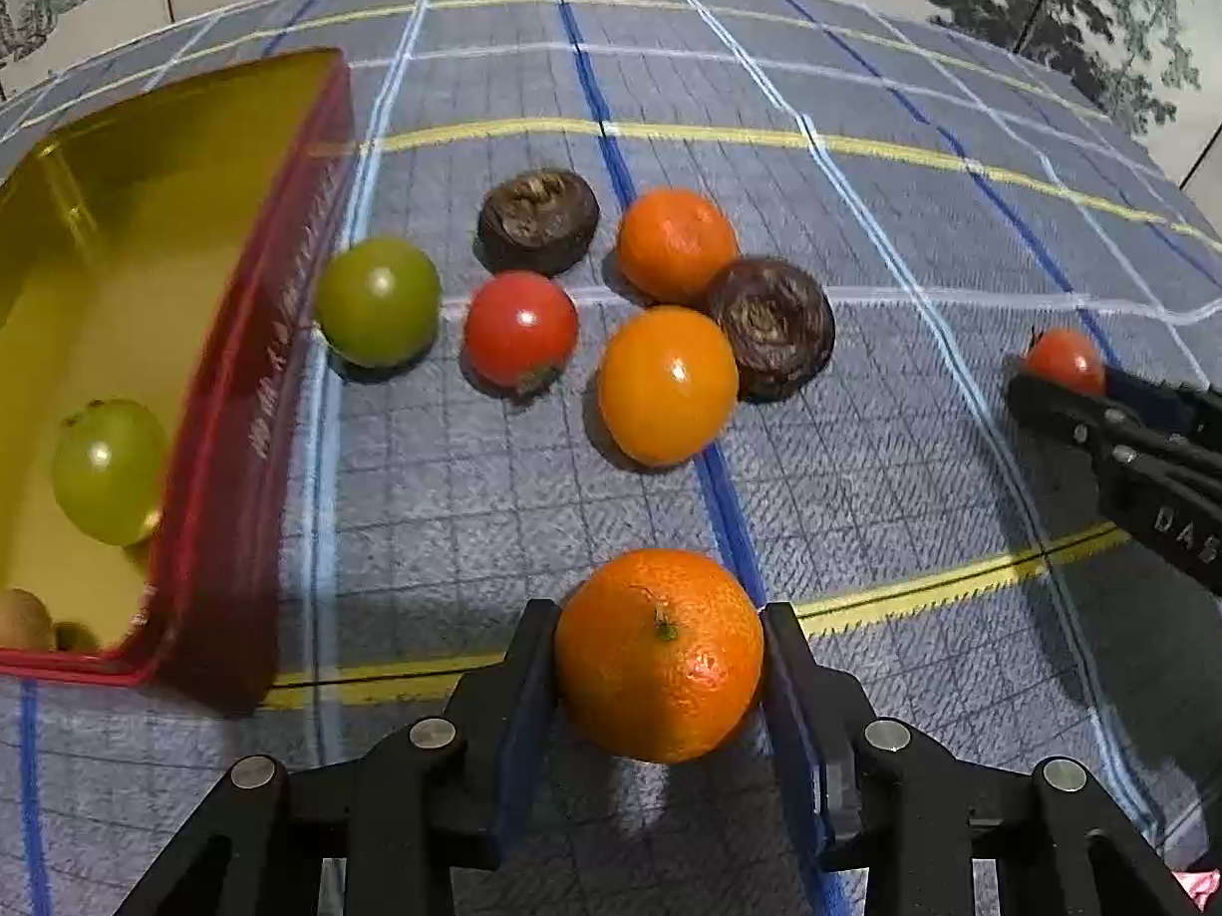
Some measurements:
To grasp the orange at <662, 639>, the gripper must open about 3.6 cm.
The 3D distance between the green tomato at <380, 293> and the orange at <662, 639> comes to 11.0 cm.
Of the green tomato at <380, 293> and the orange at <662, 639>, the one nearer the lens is the orange.
